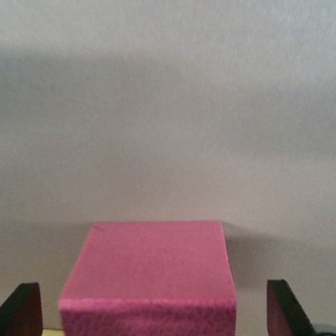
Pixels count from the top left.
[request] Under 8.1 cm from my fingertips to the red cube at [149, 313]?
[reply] Yes
